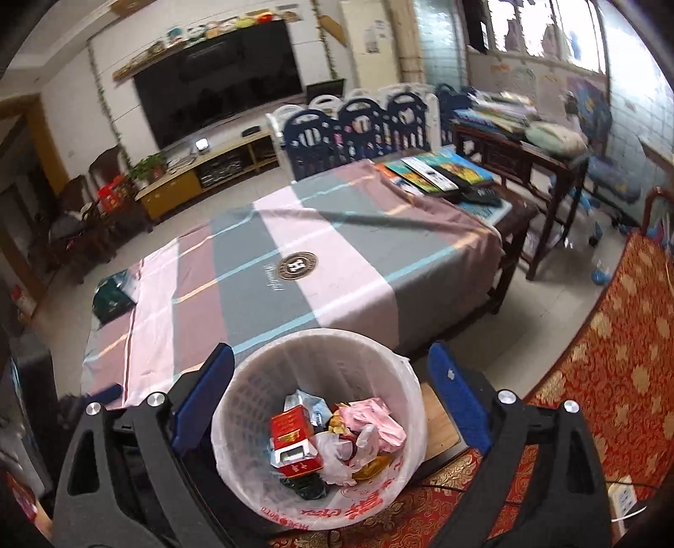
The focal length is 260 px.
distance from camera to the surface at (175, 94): 1780 mm
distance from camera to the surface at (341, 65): 2301 mm
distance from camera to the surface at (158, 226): 2181 mm
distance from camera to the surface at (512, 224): 484 mm
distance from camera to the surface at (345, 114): 1507 mm
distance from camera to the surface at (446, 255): 449 mm
